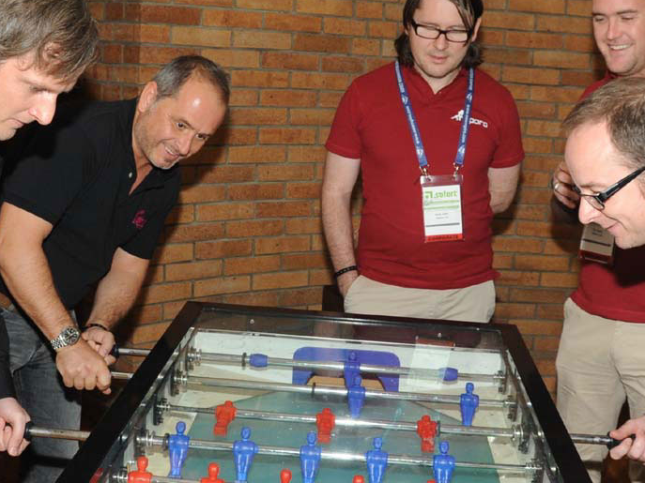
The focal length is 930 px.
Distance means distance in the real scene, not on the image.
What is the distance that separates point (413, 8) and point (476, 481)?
1.82 m

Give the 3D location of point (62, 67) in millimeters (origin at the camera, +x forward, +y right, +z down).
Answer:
(1807, -506, -338)

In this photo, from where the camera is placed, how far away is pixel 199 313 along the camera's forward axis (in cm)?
252

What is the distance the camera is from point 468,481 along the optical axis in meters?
1.93

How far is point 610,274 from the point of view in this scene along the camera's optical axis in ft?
9.77

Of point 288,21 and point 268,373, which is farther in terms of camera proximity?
point 288,21

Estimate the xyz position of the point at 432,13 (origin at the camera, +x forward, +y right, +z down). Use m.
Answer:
(3.14, 0.38, -0.78)

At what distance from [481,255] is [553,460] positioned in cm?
158

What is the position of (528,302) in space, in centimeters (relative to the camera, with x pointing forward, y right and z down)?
(480, 107, 32)

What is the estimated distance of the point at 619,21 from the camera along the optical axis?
299 centimetres

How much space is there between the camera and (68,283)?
2730 mm

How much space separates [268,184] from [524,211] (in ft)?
4.36

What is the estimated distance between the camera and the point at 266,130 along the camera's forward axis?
432 cm

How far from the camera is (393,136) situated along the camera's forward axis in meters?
3.21

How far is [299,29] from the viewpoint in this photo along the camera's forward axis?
4.30 m

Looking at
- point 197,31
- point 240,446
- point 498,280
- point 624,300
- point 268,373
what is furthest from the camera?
point 498,280

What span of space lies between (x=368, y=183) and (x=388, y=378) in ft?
3.44

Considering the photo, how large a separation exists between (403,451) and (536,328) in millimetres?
2935

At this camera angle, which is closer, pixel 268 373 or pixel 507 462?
pixel 507 462

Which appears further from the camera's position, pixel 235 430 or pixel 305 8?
pixel 305 8

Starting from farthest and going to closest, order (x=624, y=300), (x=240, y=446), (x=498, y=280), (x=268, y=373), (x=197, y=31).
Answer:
1. (x=498, y=280)
2. (x=197, y=31)
3. (x=624, y=300)
4. (x=268, y=373)
5. (x=240, y=446)

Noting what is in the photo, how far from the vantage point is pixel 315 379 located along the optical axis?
7.72 feet

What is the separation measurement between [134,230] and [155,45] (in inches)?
52.8
